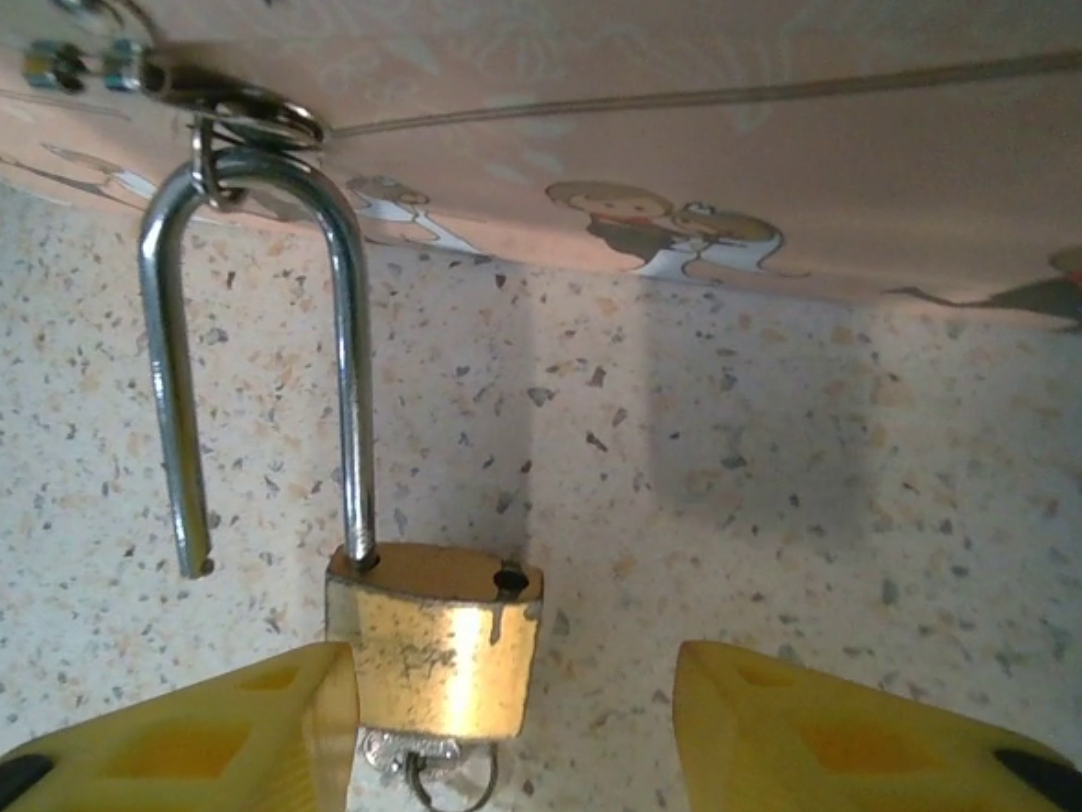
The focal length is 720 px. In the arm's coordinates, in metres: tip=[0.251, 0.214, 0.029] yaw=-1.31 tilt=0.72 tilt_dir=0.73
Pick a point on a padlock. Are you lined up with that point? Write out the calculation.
Padlock: at (438, 634)
Going straight down, the gripper lands at: (533, 669)
Gap right in the image ≈ -0.011 m
Gap up in the image ≈ 0.005 m
Image right, in the arm's axes = (cos(yaw), sin(yaw)) = (cos(-1.31), sin(-1.31)) = (0.258, -0.966)
Image up, in the arm's axes = (-sin(yaw), cos(yaw)) = (0.966, 0.258)
Move = gap right · image right + gap up · image up = -0.011 · (0.258, -0.966) + 0.005 · (0.966, 0.258) = (0.002, 0.012) m
Target = tip + move = (0.251, 0.214) + (0.002, 0.012) = (0.253, 0.226) m
Distance to move = √(0.002² + 0.012²) = 0.012 m
Lined up (within 0.02 m)? 0.012 < 0.02, so yes
